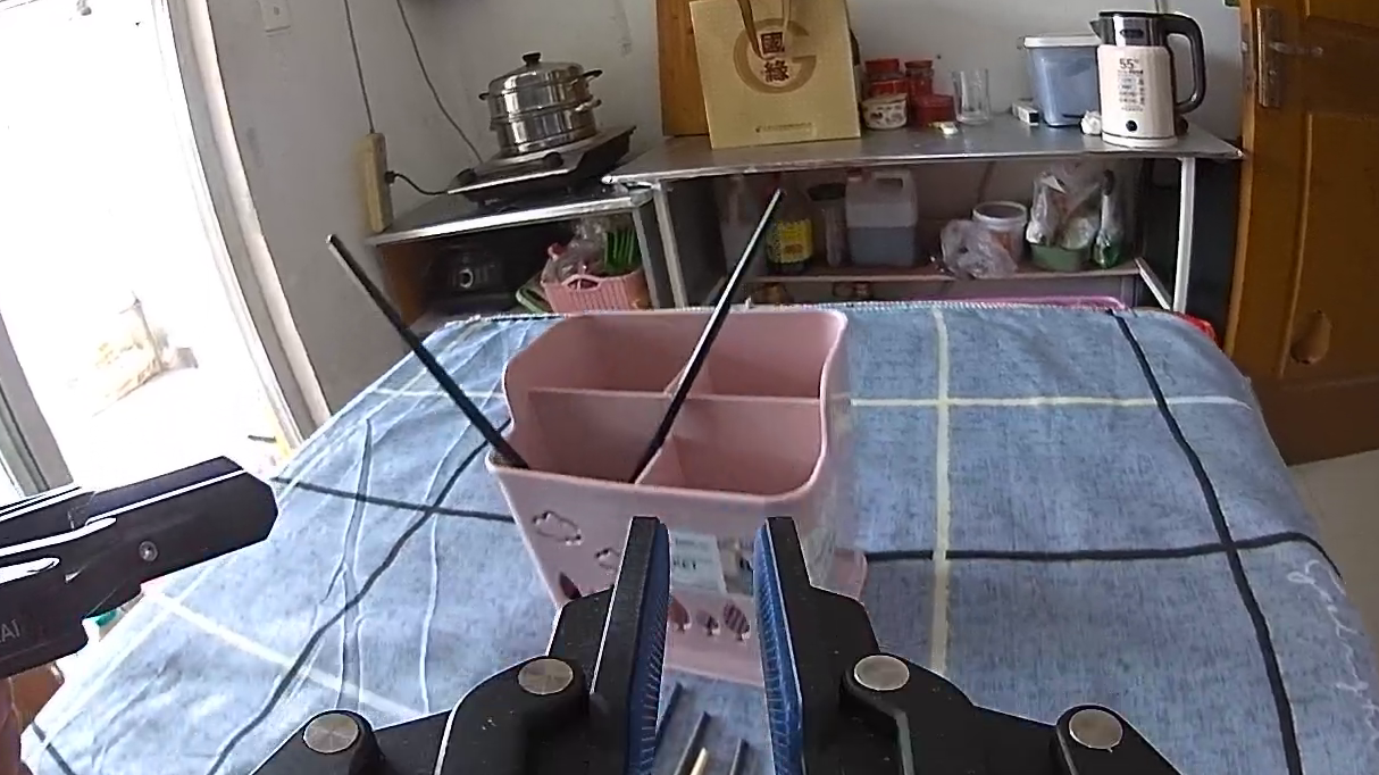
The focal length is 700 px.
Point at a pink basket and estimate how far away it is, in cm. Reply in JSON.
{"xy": [757, 446], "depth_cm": 28.5}
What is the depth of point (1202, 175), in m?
0.992
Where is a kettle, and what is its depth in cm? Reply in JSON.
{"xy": [1142, 107], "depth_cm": 95.0}
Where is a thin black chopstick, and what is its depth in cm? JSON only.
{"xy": [479, 419], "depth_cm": 29.1}
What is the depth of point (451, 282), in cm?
162.7
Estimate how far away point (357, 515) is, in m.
0.456
